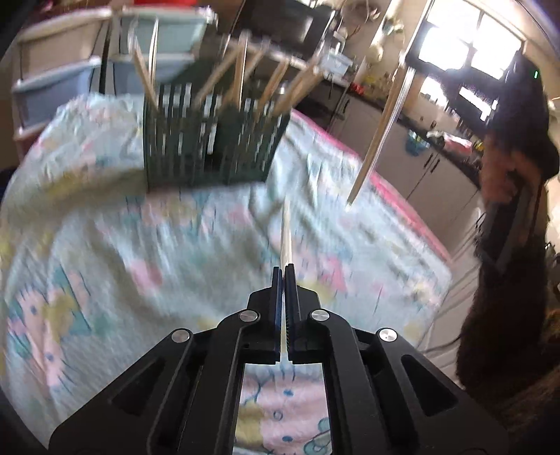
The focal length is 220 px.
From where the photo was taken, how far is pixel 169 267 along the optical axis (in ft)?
0.56

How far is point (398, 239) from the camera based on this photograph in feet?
1.09

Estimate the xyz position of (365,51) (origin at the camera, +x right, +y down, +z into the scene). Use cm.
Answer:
(75.2, -148.8, 131.7)

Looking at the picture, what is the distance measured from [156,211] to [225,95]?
0.17 m

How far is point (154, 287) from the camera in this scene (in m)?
0.15

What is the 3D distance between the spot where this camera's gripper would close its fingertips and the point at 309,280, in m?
0.10

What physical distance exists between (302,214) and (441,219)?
5.186ft

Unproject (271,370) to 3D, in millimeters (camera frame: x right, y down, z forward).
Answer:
(-6, 113, 138)

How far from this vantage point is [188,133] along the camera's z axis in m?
0.20

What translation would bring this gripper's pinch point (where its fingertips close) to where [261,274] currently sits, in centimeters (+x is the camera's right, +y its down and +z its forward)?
(-1.7, 1.4, 7.2)

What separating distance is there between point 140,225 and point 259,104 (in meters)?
0.22

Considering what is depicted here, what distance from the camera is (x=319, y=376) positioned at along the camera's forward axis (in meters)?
0.14

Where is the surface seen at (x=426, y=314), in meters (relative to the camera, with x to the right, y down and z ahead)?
(0.206, 0.128, 0.230)

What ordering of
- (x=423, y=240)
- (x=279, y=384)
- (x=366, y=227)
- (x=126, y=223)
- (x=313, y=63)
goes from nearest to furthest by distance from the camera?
(x=279, y=384), (x=126, y=223), (x=313, y=63), (x=366, y=227), (x=423, y=240)

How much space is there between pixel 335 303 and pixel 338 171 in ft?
0.98

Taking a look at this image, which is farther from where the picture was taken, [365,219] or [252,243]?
[365,219]

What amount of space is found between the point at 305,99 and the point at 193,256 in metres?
1.57

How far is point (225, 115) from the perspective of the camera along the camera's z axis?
0.21 m

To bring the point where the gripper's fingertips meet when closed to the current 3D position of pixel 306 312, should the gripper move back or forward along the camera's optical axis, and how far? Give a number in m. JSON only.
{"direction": "back", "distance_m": 0.052}

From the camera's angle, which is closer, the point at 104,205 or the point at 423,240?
the point at 104,205

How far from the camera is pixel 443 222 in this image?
1.31 m

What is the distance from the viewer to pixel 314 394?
0.13m

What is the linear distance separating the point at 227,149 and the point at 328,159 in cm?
26.1

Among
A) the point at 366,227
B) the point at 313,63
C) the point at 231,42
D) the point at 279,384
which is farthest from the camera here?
the point at 231,42

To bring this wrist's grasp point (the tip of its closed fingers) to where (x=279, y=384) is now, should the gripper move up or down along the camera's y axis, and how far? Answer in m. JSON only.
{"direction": "down", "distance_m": 0.088}

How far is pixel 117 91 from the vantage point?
18.11 inches
